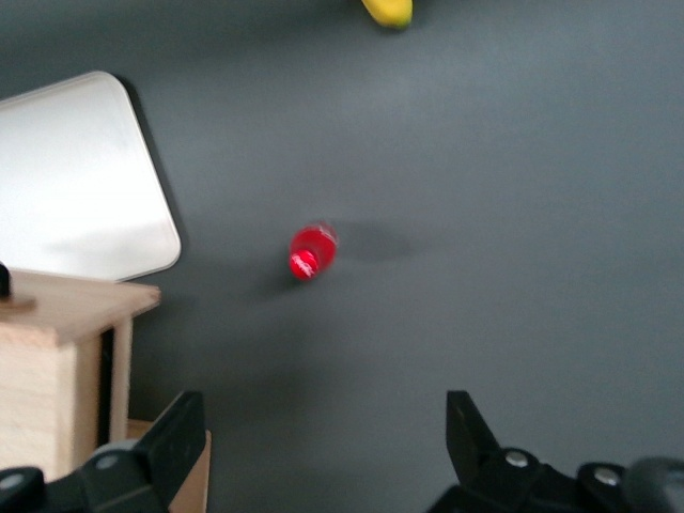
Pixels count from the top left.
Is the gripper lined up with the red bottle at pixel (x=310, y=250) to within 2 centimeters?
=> no
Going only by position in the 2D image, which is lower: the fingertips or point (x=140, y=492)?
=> point (x=140, y=492)
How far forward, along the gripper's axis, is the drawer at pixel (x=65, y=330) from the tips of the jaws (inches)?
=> 5.8 inches
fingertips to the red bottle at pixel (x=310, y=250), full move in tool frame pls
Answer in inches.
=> 1.1 inches to the left / 1.1 inches up / 10.2 inches forward
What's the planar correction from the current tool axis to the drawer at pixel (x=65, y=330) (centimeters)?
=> 20.1 centimeters to the left / 2.1 centimeters down
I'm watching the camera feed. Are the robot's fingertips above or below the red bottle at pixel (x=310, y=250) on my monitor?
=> below
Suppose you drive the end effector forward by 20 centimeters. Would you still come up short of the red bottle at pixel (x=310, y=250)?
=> yes
